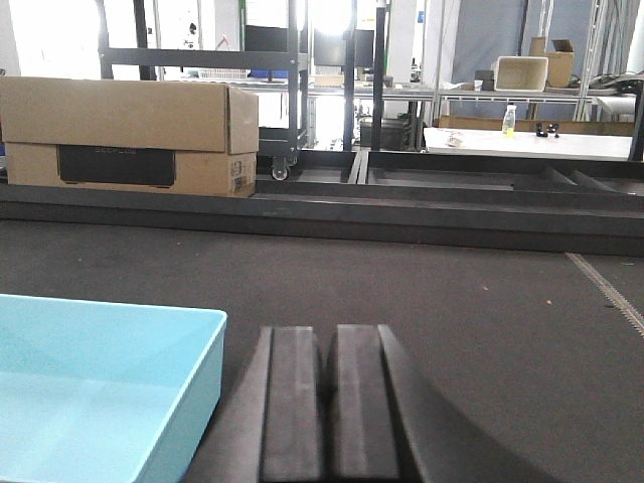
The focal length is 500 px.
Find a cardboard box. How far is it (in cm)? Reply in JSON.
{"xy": [184, 138], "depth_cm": 98.3}
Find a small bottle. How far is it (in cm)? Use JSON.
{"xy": [510, 126], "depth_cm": 226.0}
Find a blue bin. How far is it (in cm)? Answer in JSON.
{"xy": [111, 386], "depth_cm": 56.6}
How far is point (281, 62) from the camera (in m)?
1.545
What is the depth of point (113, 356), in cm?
56.6
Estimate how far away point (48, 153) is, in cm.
101.6
